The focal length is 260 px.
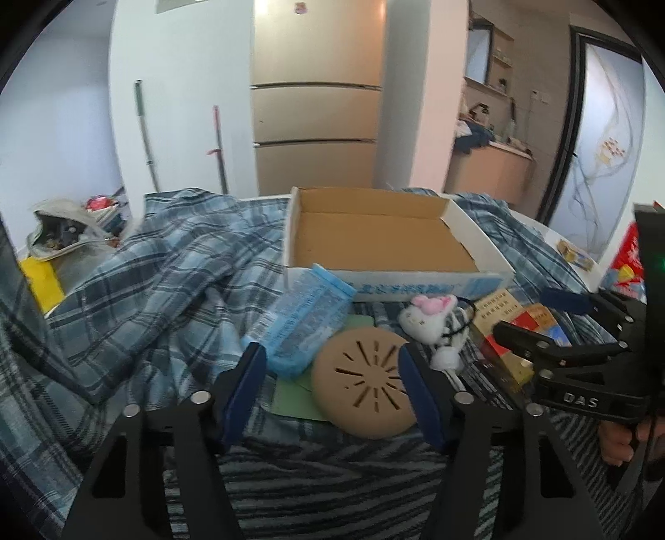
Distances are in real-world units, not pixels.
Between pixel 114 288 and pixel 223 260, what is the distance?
0.12 m

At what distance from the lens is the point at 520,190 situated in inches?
56.41

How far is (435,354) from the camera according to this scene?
180 mm

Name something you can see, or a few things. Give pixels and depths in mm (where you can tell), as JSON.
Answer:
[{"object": "tan round slotted disc", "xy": [364, 393], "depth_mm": 149}, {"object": "empty cardboard box", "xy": [374, 245], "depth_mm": 311}, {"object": "blue mesh packet", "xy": [306, 324]}, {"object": "fridge", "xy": [318, 96], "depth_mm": 809}]

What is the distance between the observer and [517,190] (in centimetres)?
143.4

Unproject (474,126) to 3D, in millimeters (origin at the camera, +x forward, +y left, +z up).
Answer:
(1081, -796, 869)

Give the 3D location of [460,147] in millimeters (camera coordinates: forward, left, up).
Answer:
(1164, -718, 748)

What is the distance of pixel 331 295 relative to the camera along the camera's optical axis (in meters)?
0.18

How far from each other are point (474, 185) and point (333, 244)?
1.47 metres

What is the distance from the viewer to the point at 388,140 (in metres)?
1.36

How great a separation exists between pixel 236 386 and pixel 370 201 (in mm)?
326

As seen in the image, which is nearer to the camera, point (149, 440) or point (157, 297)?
point (149, 440)

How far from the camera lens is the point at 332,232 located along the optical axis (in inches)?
12.89

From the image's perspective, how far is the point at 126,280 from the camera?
0.19 meters

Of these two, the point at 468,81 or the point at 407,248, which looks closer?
the point at 407,248

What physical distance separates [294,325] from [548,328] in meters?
0.25

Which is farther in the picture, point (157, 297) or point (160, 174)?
point (160, 174)

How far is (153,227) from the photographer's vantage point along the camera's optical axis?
0.26m
